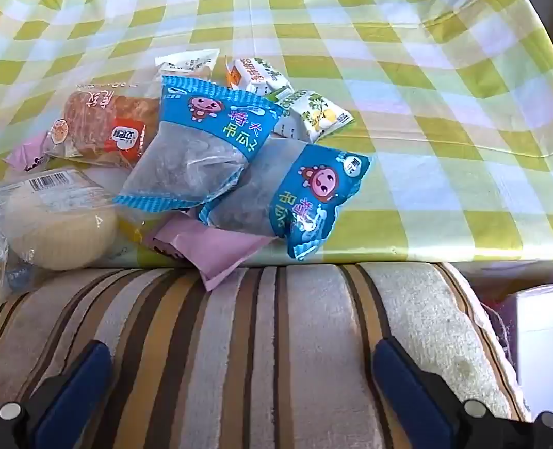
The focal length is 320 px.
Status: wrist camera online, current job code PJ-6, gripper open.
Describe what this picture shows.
A pile of wrapped snacks sits on a checked cloth, with a striped fabric edge and two dark gripper fingers in the foreground.
Guess how far the spot at (33, 213) is from the lens. [metres] Format: JSON
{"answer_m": 0.132}
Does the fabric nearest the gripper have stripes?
Yes, it does.
What's the range from the camera to the topmost blue packet at (203, 143) (metres)? Format: JSON
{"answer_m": 0.162}
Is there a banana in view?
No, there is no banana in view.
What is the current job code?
PJ-6
